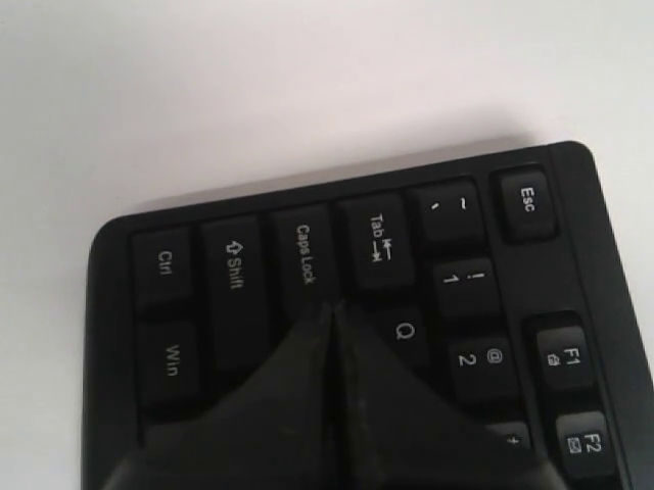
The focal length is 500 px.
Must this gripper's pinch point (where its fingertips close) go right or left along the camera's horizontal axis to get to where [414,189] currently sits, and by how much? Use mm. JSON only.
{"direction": "right", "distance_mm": 22}

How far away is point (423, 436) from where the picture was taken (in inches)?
2.41

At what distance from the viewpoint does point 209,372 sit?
0.418ft

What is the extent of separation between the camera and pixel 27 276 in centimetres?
15.4

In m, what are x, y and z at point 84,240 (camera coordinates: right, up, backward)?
(-0.074, -0.005, -0.155)

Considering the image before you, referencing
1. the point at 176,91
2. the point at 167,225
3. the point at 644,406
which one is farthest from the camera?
the point at 176,91

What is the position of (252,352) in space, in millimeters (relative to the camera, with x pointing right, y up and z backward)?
(-18, -32, -126)

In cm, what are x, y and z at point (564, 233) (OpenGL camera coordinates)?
(6.0, -0.2, -12.7)

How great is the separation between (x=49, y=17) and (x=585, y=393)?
0.643 ft

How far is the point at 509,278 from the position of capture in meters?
0.126

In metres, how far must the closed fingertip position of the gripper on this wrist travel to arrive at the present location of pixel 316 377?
0.040

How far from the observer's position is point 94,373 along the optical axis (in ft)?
0.441

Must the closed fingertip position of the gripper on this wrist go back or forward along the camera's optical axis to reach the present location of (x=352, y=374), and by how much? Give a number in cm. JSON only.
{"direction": "back", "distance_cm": 3.8}

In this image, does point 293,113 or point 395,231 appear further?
point 293,113

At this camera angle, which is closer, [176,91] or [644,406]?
[644,406]

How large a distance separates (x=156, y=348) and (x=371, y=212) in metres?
0.066

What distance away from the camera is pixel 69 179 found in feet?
0.523

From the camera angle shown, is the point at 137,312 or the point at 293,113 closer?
the point at 137,312

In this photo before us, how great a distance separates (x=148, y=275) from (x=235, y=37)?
0.272ft

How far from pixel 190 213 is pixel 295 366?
7.0cm

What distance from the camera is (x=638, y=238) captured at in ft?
0.469

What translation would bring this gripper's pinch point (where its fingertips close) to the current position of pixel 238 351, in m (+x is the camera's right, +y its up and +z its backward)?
(-0.023, 0.002, -0.007)

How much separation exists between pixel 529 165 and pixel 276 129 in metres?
0.075

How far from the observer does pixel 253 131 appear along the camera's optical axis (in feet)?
0.520

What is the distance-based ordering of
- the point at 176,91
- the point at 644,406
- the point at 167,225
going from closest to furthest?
the point at 644,406 → the point at 167,225 → the point at 176,91

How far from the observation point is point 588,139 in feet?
0.493
